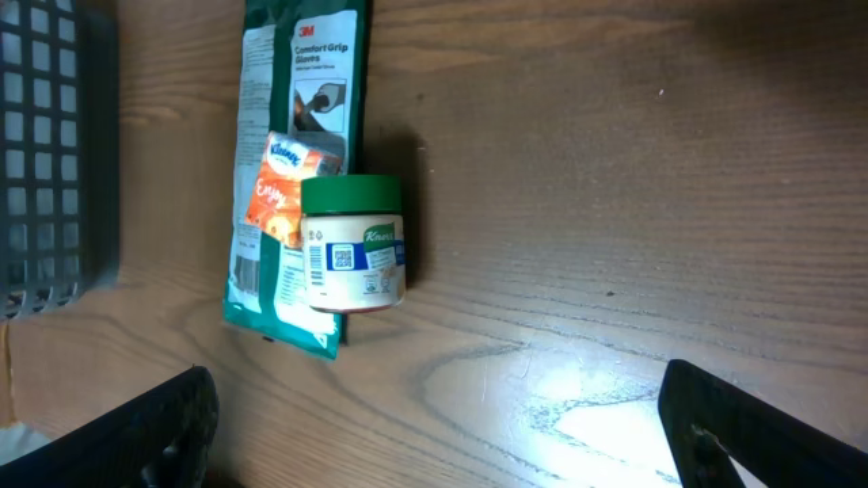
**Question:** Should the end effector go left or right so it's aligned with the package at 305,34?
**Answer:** left

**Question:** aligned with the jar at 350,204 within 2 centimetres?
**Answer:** no

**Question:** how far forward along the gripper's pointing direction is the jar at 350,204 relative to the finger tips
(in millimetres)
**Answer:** 178 millimetres

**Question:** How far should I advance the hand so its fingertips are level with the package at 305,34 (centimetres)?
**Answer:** 29.7 centimetres

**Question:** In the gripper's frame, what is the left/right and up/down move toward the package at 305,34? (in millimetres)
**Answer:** left 97 millimetres / up 77 millimetres

